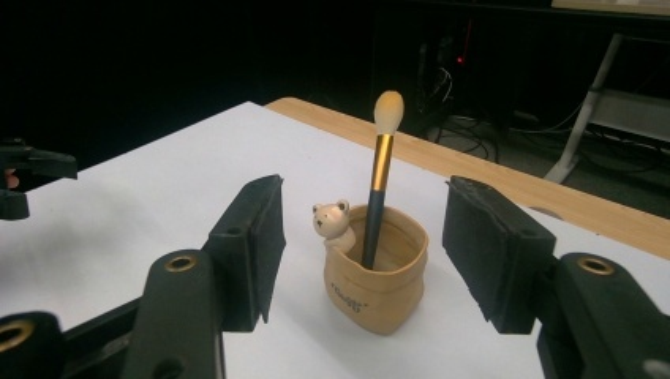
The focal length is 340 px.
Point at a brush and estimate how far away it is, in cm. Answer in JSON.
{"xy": [389, 106], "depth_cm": 27.1}
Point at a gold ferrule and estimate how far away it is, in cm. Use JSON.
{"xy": [384, 138], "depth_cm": 27.5}
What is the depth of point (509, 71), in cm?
156.0
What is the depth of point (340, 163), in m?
0.486
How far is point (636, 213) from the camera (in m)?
0.389
